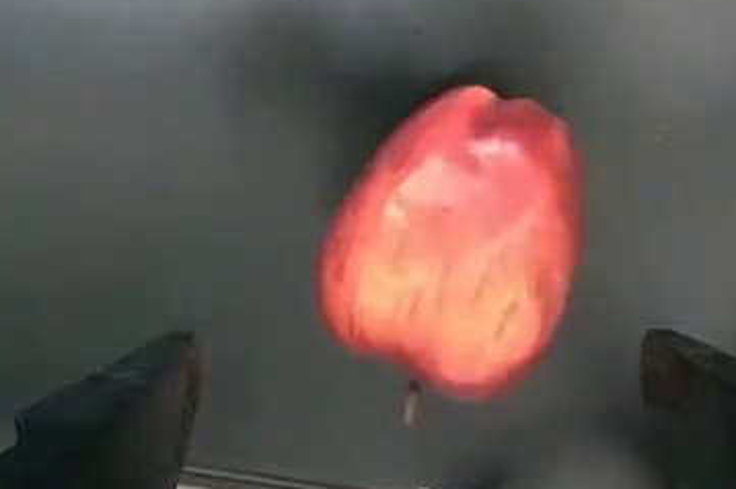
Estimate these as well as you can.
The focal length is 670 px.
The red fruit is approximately 5.5 centimeters in width.
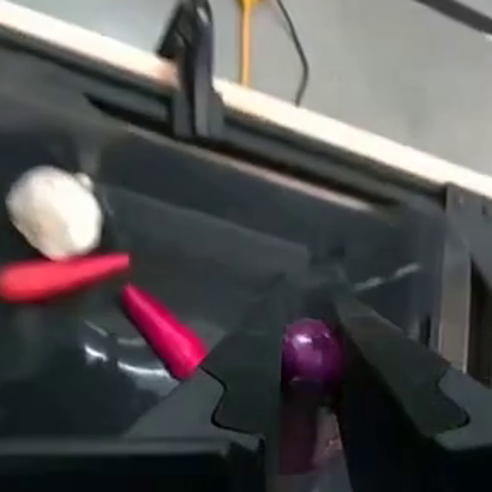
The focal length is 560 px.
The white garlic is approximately 3.5 centimeters in width.
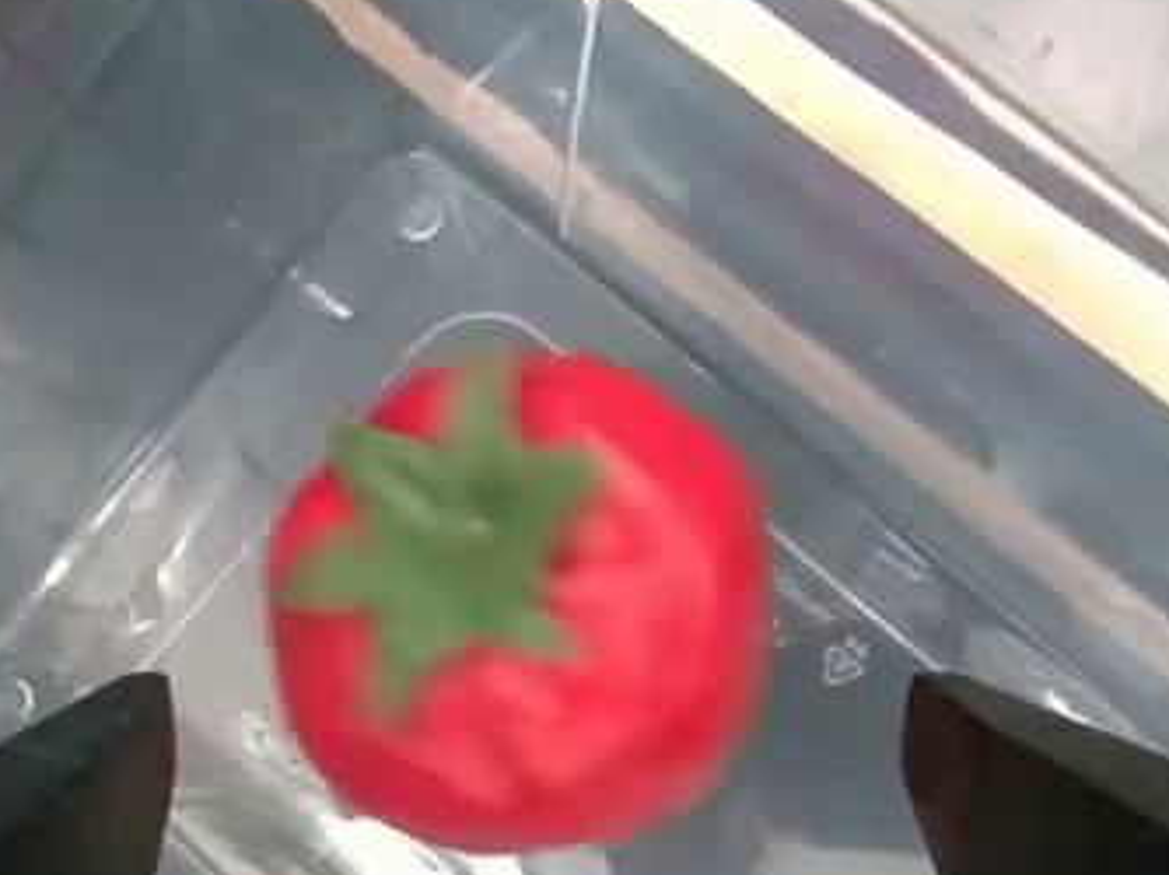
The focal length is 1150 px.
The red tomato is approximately 6.1 centimeters in width.
